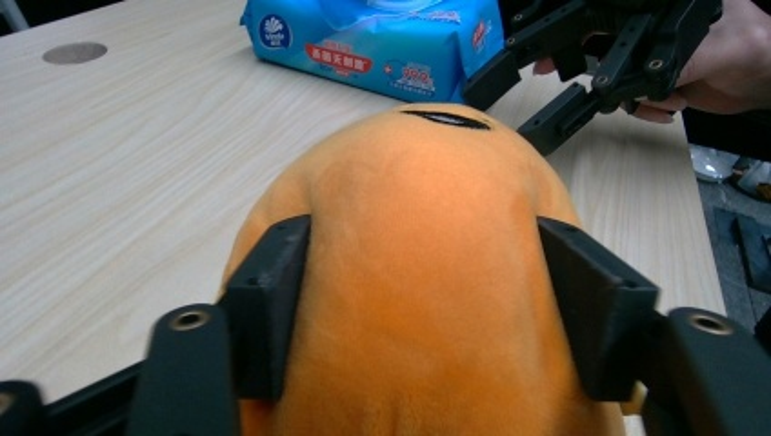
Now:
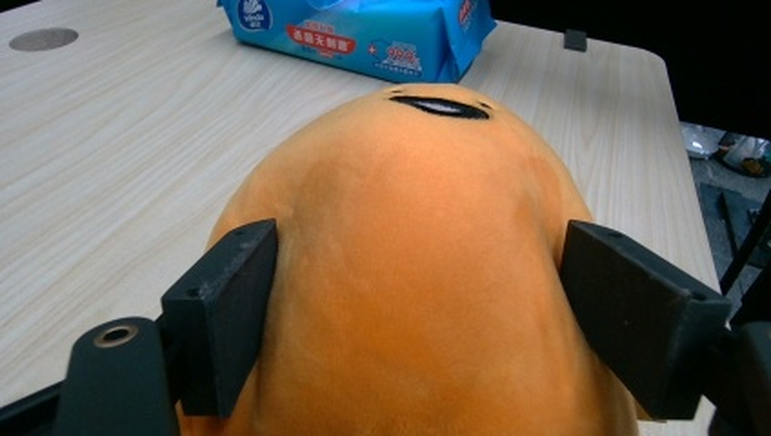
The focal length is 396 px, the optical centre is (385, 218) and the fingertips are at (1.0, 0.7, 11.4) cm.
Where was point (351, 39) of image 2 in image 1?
[368, 58]
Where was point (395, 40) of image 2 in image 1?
[410, 61]
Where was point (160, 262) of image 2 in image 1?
[177, 272]
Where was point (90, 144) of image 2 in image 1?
[113, 155]
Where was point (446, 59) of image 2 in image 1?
[459, 80]
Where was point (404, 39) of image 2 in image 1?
[419, 60]
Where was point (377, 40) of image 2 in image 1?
[392, 61]
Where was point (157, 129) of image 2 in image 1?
[178, 143]
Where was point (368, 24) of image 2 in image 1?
[384, 45]
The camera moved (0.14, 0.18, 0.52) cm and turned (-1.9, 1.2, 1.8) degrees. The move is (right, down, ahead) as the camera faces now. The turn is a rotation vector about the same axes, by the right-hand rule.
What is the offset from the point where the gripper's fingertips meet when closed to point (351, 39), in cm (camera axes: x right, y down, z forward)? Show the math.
Same point in image 1: (368, 58)
Lens distortion: small
With the camera's turn undone = (368, 58) rotated by (1.9, -1.2, -1.8) degrees = (354, 43)
Shift in y = 43 - 39 = 4 px, too small to triangulate
Depth ≈ 29.8 cm
Right of the camera = (x - centre x) * depth / focal length = (351 - 385) * 29.8 / 396 = -2.6 cm
Down from the camera = (y - centre y) * depth / focal length = (39 - 218) * 29.8 / 396 = -13.5 cm
Offset = (right, down, depth) - fingertips = (-2.6, -13.5, 29.8) - (1.0, 0.7, 11.4) = (-3.6, -14.2, 18.4) cm
Between the fingers? no
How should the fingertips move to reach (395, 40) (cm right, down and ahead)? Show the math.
Same point in image 1: (410, 61)
Lens distortion: small
With the camera's turn undone = (410, 61) rotated by (1.9, -1.2, -1.8) degrees = (397, 45)
Shift in y = 45 - 40 = 5 px, too small to triangulate
Depth ≈ 28.6 cm
Right of the camera = (x - centre x) * depth / focal length = (395 - 385) * 28.6 / 396 = 0.7 cm
Down from the camera = (y - centre y) * depth / focal length = (40 - 218) * 28.6 / 396 = -12.9 cm
Offset = (right, down, depth) - fingertips = (0.7, -12.9, 28.6) - (1.0, 0.7, 11.4) = (-0.3, -13.6, 17.2) cm
Between the fingers? no
